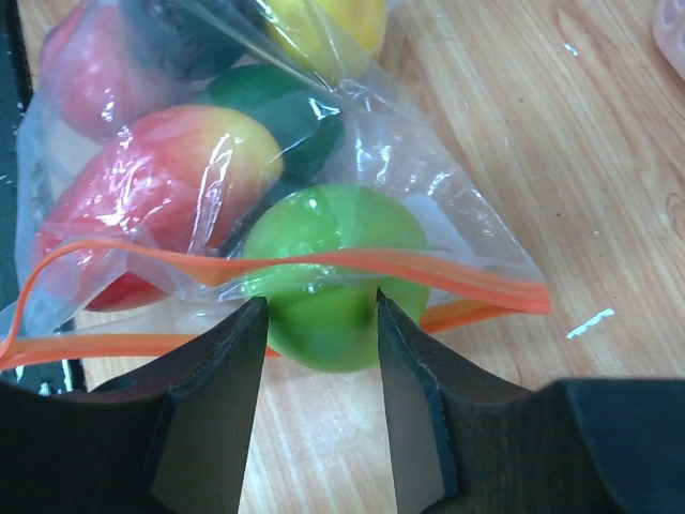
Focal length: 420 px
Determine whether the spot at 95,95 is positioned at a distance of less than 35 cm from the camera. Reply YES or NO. YES.
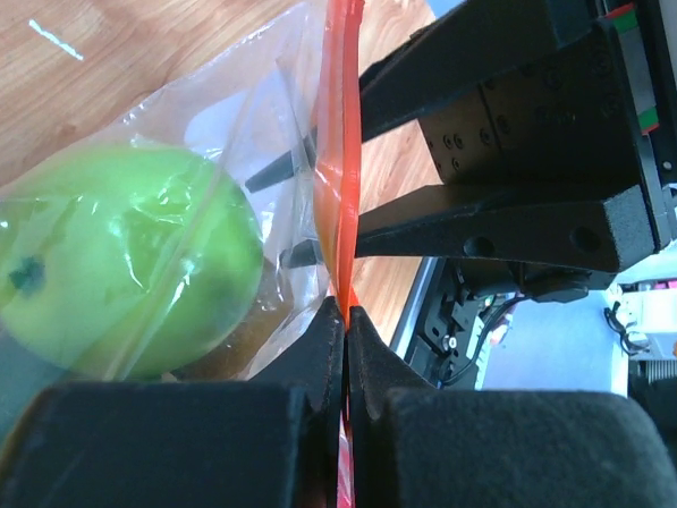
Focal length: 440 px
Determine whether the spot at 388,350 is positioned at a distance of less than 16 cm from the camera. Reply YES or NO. YES.
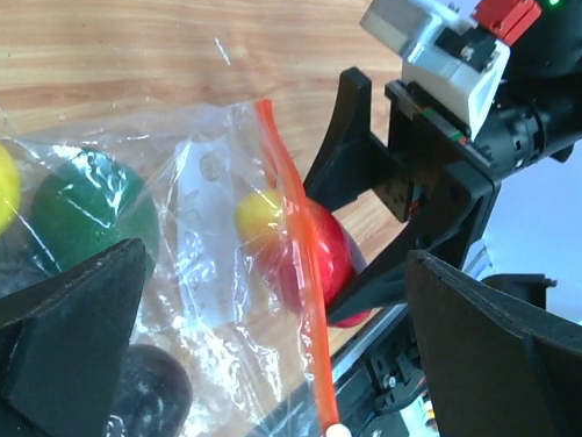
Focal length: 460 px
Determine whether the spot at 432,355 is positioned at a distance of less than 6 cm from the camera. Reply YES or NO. NO.
